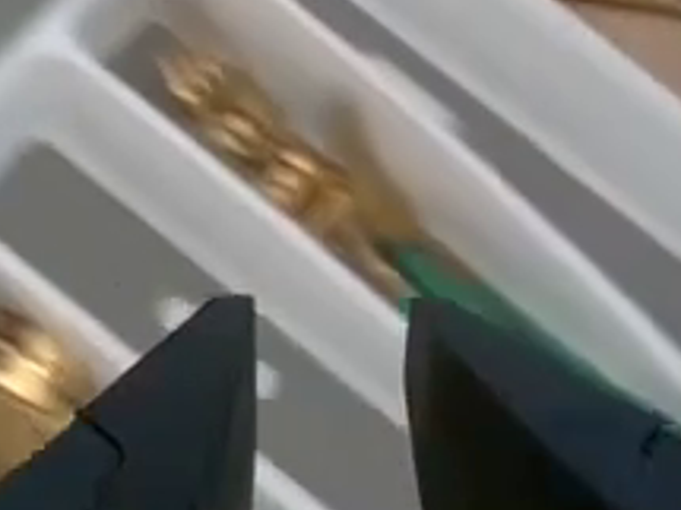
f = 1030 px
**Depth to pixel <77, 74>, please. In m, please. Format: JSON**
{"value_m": 0.289}

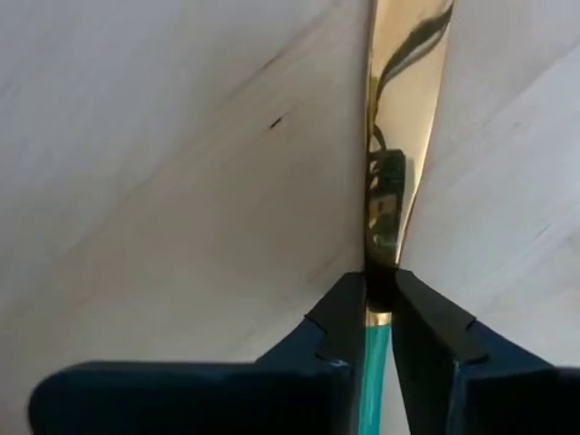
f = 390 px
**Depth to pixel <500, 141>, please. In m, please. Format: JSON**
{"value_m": 0.090}

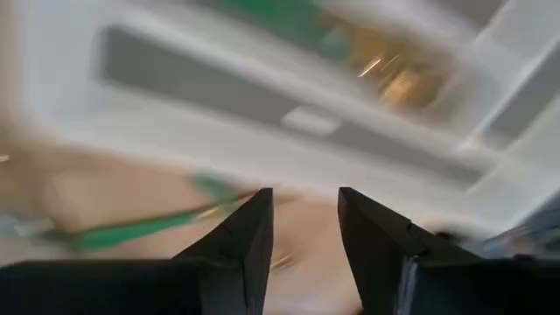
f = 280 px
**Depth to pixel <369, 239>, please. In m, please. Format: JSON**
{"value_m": 0.078}

